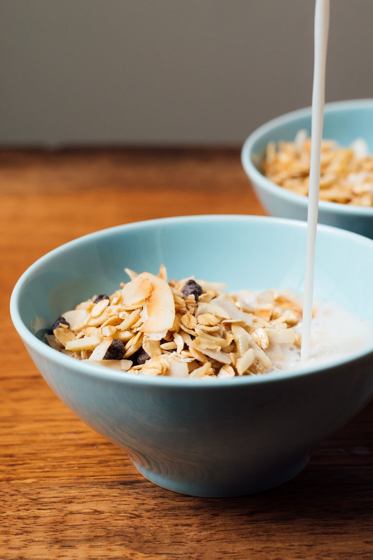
Prompt: What is the true 3D distance from pixel (330, 352) to the bowl foot base at (228, 485)?
1) 6 cm
2) 10 cm
Response: 1

Prompt: What's the range from the camera to the bowl foot base at (228, 485)?
1) 35 cm
2) 57 cm
Response: 1

Prompt: Using depth, how far is pixel (33, 305) from pixel (361, 365)?
1) 33 cm
2) 9 cm
3) 14 cm
4) 21 cm
Response: 3

Prompt: Estimate the camera's range to pixel (361, 365).
1) 32 cm
2) 83 cm
3) 52 cm
Response: 1

Prompt: What distance is pixel (330, 352) from the camera at?
1) 37 cm
2) 53 cm
3) 75 cm
Response: 1

Prompt: between pixel (33, 305) and pixel (306, 423) which is further from camera
1) pixel (306, 423)
2) pixel (33, 305)
Response: 2

